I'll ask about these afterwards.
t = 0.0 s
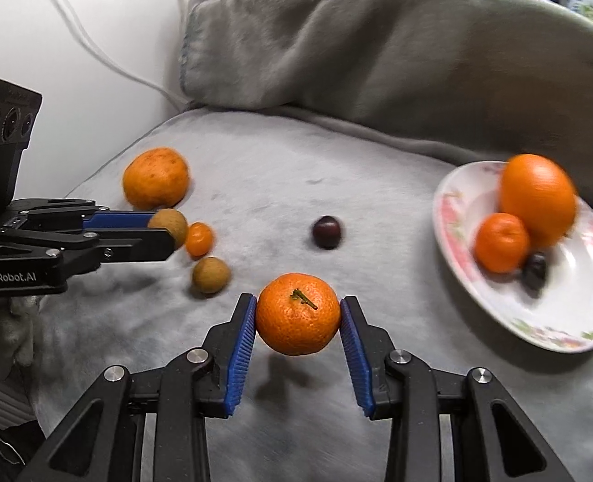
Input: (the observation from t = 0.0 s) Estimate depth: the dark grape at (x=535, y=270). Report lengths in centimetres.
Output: 13.2 centimeters
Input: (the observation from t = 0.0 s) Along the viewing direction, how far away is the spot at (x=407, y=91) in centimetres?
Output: 23.3 centimeters
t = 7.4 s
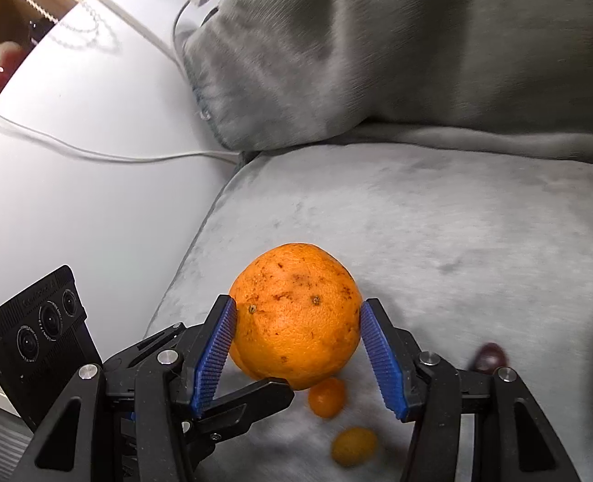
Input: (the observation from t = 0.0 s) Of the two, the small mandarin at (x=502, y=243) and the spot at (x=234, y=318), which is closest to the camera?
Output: the spot at (x=234, y=318)
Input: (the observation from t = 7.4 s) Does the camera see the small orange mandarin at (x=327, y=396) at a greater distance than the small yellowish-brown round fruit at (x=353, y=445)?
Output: yes
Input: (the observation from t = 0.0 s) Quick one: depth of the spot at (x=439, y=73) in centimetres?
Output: 19.5 centimeters
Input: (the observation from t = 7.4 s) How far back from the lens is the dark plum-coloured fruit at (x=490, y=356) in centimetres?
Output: 10.5 centimeters
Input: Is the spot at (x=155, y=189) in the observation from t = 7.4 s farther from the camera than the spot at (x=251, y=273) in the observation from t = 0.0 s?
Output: yes
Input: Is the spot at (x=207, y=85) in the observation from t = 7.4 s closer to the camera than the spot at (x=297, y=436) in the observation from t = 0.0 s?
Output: no
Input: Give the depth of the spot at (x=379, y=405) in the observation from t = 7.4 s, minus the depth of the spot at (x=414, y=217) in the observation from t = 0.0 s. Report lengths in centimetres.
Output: -6.3 centimeters
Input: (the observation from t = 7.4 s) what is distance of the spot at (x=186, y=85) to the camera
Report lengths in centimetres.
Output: 33.7 centimeters
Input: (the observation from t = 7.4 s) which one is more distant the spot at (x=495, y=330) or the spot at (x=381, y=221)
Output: the spot at (x=381, y=221)
